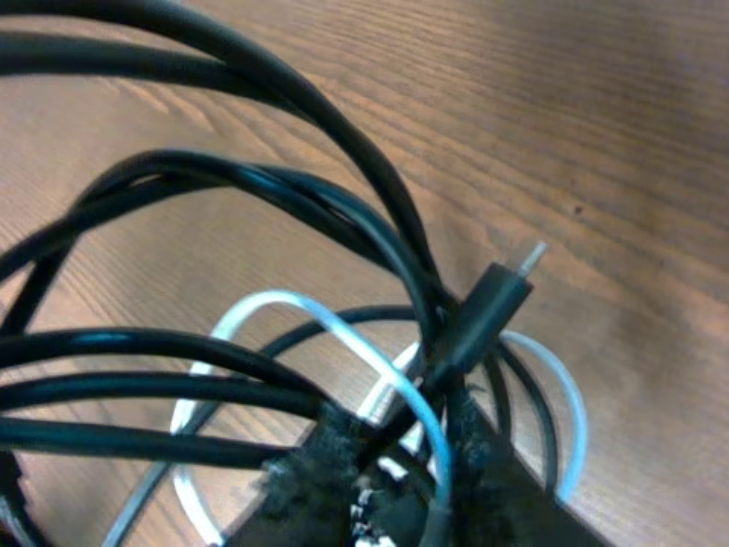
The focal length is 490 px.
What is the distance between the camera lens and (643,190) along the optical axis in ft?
0.832

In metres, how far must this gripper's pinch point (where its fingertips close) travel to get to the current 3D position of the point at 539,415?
0.186

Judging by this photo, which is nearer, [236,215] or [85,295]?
[236,215]

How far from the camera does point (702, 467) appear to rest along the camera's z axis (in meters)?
0.222

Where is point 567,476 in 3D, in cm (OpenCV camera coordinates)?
(10.3, 10.2, 24.5)

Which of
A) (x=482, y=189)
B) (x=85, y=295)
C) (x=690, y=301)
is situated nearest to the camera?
(x=690, y=301)

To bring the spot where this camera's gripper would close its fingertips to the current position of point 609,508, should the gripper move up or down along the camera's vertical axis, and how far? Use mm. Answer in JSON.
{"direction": "down", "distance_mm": 80}

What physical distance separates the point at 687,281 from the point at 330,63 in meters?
0.273

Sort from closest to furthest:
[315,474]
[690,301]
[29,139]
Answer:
[315,474], [690,301], [29,139]

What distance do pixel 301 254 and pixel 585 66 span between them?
8.33 inches

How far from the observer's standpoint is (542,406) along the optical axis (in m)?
0.253

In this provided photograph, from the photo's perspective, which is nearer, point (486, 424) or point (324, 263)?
point (486, 424)

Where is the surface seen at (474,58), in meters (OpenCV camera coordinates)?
(0.071, -0.137, 0.310)

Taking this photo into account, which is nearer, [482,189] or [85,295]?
[482,189]

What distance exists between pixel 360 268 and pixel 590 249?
0.451ft

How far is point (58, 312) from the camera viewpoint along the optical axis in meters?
0.448

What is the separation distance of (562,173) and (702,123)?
0.072 m

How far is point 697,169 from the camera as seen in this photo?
0.244 metres

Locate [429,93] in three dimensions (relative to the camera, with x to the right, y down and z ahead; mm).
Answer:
(43, -118, 320)

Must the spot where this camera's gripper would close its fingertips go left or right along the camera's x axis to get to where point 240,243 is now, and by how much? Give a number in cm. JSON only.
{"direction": "left", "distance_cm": 9.4}

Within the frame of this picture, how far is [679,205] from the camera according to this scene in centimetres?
24.5

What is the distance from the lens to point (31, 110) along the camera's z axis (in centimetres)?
52.9

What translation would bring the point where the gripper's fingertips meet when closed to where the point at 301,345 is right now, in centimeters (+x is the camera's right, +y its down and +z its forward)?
(-4.5, 1.3, 23.5)

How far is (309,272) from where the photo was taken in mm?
337

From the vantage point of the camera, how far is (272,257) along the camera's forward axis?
35.3 cm

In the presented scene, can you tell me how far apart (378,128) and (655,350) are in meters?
0.213

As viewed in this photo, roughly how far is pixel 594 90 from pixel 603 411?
17.7 cm
